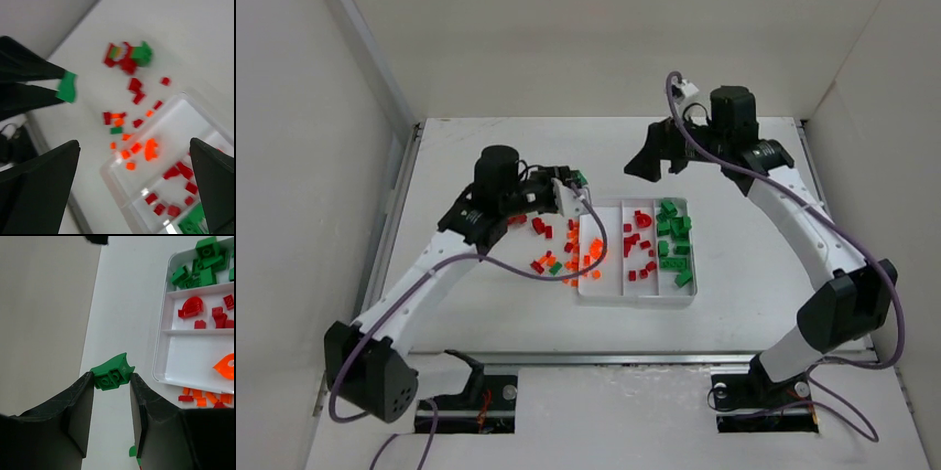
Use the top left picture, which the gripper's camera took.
| the tray at [179, 124] left-right offset (cm; use signs: + is right) | 9.0 |
| fingertip plane to the tray at [179, 124] (cm) | 18.1 |
